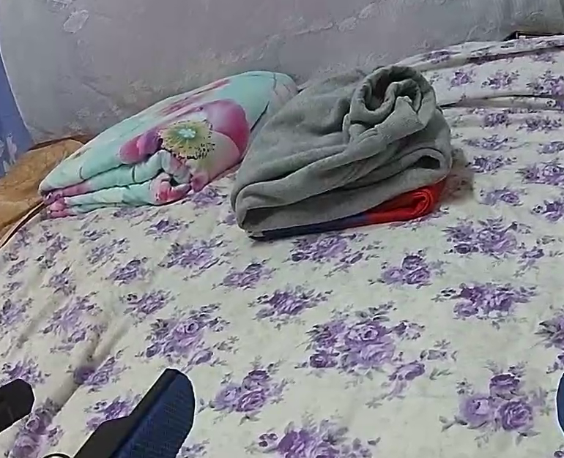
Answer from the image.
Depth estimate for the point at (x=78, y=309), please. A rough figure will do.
The point at (x=78, y=309) has a depth from the camera of 44 centimeters.
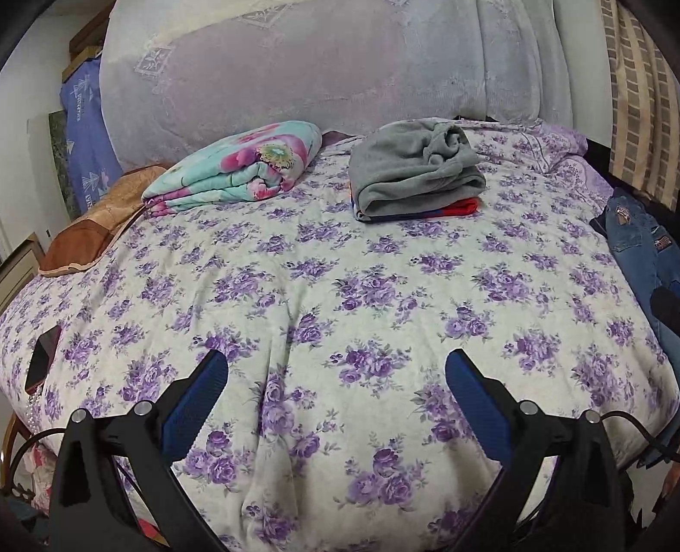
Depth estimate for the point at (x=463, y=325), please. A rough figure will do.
The point at (x=463, y=325) has a depth from the camera of 23 centimeters.
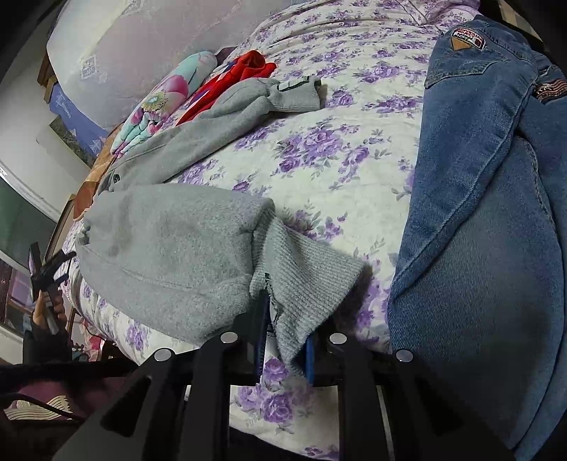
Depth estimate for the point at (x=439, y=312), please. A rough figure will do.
The point at (x=439, y=312) has a depth from the camera of 8 centimeters.
